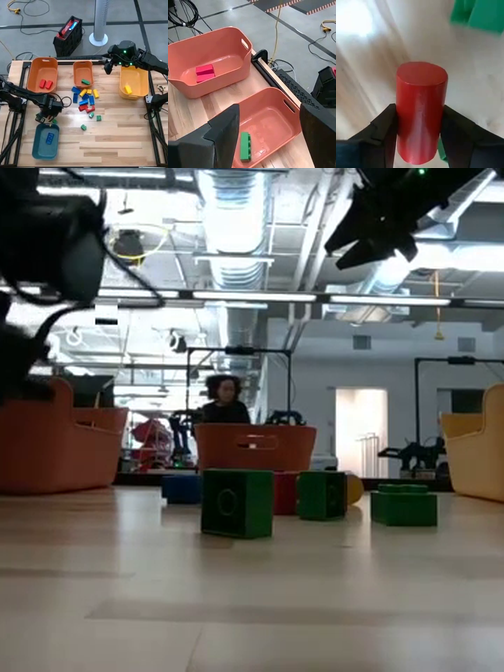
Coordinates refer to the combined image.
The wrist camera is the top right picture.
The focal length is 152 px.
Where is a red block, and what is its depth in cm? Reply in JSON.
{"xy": [421, 112], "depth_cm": 7.9}
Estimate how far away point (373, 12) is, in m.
0.10
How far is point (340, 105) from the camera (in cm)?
12.7
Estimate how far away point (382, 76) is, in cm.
11.8
